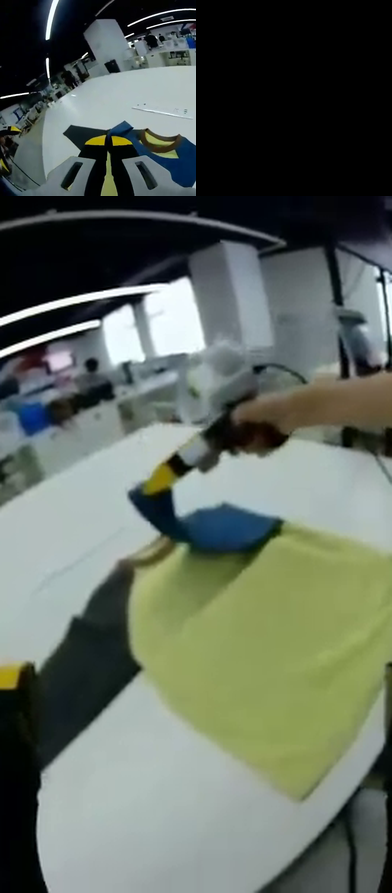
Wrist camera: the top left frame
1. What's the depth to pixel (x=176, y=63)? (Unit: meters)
Depth: 1.972 m.
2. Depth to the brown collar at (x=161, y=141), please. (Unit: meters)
I'd estimate 0.174 m.
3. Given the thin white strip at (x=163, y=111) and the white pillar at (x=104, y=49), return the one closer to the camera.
The thin white strip.
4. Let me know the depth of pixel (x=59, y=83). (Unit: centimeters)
That's 519.0 cm.
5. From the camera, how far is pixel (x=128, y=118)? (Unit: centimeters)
Around 34.6 cm.
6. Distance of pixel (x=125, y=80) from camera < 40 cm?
no
